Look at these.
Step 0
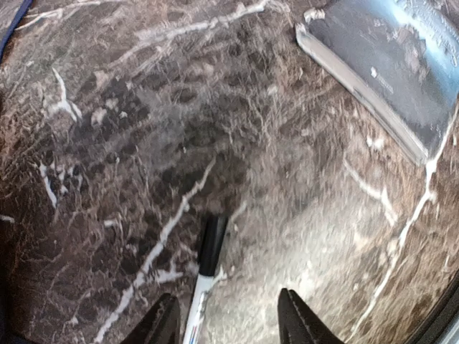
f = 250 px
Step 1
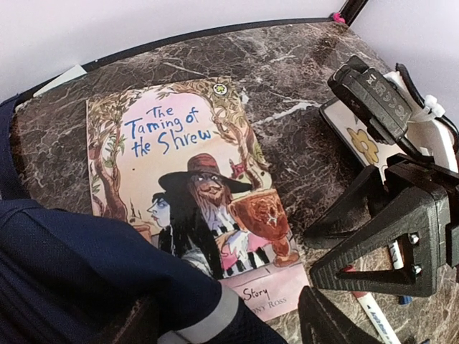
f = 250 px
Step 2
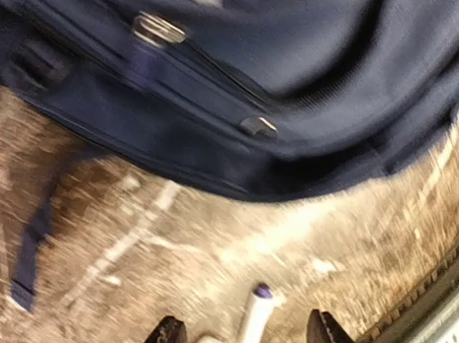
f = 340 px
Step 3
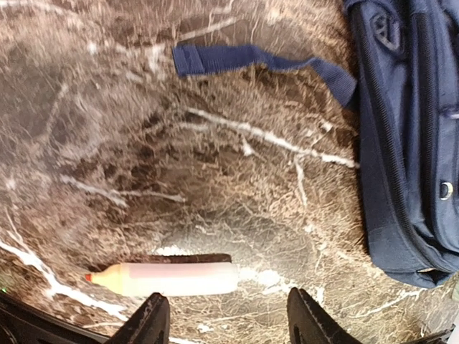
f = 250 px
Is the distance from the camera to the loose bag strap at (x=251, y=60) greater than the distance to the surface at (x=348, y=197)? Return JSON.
{"answer": false}
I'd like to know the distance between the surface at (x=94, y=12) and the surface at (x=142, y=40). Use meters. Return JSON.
{"answer_m": 0.043}
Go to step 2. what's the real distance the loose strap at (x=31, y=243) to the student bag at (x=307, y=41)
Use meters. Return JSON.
{"answer_m": 0.214}
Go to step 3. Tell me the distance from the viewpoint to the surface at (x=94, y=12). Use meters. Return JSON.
{"answer_m": 0.126}
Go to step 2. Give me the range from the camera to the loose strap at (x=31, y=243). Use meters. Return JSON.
{"answer_m": 0.206}
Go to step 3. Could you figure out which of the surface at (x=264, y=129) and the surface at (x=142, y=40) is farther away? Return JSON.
{"answer": "surface at (x=264, y=129)"}
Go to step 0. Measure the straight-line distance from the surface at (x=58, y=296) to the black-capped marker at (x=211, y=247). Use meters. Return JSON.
{"answer_m": 0.138}
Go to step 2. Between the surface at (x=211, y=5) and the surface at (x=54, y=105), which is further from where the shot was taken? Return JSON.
{"answer": "surface at (x=54, y=105)"}
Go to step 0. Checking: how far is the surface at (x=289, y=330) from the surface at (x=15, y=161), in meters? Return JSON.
{"answer_m": 0.241}
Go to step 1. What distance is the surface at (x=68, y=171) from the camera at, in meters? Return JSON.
{"answer_m": 0.159}
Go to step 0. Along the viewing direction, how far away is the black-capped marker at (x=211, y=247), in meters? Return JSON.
{"answer_m": 0.160}
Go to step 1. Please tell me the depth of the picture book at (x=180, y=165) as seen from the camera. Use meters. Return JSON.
{"answer_m": 0.173}
